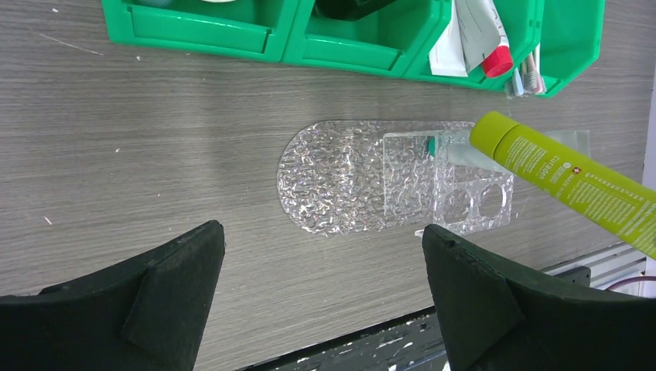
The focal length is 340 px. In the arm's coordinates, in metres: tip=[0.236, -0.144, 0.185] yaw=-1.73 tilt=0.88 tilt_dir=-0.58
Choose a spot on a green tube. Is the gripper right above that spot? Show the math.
Green tube: pixel (606, 197)
Spot straight below the gripper: (241, 192)
Offset right in the image ≈ 0.155 m
Offset up in the image ≈ 0.010 m
Image right, in the arm's axes = (cos(yaw), sin(yaw)) = (cos(-1.73), sin(-1.73)) = (-0.159, -0.987)
Image up, in the arm's axes = (-sin(yaw), cos(yaw)) = (0.987, -0.159)
Move = offset right × image right + offset up × image up = 0.155 × (-0.159, -0.987) + 0.010 × (0.987, -0.159) = (-0.015, -0.155) m
Target = tip + move = (0.236, -0.144) + (-0.015, -0.155) = (0.221, -0.299) m
Length of the move = √((-0.015)² + (-0.155)²) = 0.156 m
Lined up (within 0.02 m)? 0.156 ≥ 0.02, so no
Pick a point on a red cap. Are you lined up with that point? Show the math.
Red cap: pixel (497, 63)
Spot straight below the gripper: (241, 192)
Offset right in the image ≈ 0.231 m
Offset up in the image ≈ 0.123 m
Image right, in the arm's axes = (cos(yaw), sin(yaw)) = (cos(-1.73), sin(-1.73)) = (-0.159, -0.987)
Image up, in the arm's axes = (-sin(yaw), cos(yaw)) = (0.987, -0.159)
Move = offset right × image right + offset up × image up = 0.231 × (-0.159, -0.987) + 0.123 × (0.987, -0.159) = (0.085, -0.248) m
Target = tip + move = (0.236, -0.144) + (0.085, -0.248) = (0.321, -0.392) m
Length of the move = √(0.085² + (-0.248)²) = 0.262 m
Lined up (within 0.02 m)? 0.262 ≥ 0.02, so no
